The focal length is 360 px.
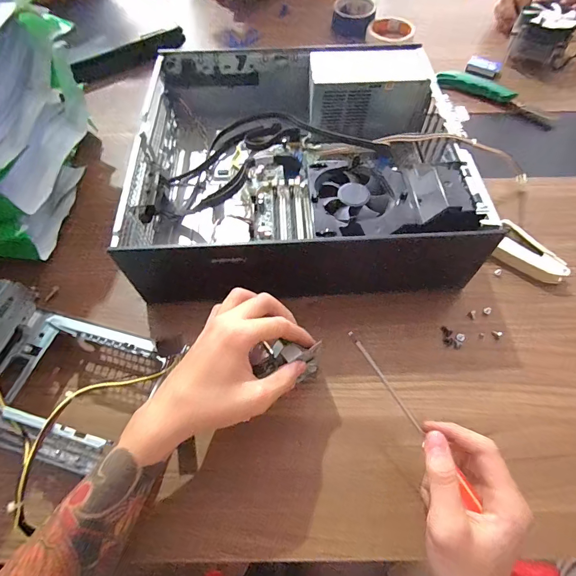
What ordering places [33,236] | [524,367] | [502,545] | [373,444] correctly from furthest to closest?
[33,236] → [524,367] → [373,444] → [502,545]

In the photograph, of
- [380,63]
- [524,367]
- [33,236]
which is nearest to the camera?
[524,367]

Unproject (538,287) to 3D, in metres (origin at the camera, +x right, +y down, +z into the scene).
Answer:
(0.288, 0.000, 0.411)

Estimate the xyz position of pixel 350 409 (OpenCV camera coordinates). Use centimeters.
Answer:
(6.1, 11.7, 34.5)

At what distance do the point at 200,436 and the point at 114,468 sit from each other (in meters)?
0.10

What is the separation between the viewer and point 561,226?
1.517ft

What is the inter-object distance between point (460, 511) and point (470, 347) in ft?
0.59

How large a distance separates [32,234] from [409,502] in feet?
1.56

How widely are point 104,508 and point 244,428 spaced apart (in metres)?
0.13

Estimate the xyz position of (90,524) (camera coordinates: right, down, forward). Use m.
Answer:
(-0.136, 0.163, 0.246)

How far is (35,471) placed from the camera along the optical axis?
0.31 meters

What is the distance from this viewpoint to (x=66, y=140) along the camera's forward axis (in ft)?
1.47

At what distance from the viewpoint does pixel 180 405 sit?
0.810 ft

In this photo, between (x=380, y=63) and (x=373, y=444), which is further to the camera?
(x=380, y=63)

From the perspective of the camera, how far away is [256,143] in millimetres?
509

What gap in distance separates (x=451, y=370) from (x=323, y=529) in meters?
0.19

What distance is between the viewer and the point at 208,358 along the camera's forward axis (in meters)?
0.26

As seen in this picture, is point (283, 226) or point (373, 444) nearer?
point (373, 444)

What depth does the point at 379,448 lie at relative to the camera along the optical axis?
1.083ft

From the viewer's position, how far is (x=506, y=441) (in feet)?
1.07

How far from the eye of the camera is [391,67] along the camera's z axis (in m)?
0.48

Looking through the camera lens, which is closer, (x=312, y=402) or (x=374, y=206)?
(x=312, y=402)

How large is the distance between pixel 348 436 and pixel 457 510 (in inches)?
4.43
